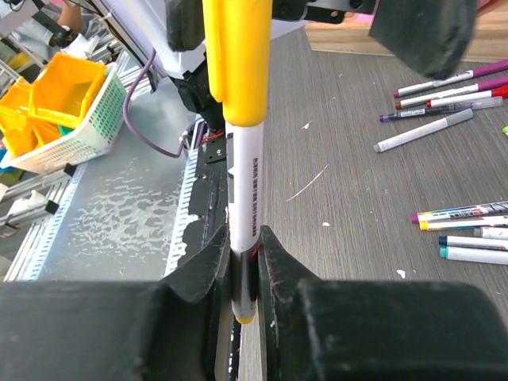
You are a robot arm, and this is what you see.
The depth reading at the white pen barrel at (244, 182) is 9.2cm.
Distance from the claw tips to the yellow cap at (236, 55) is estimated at 9.6cm.
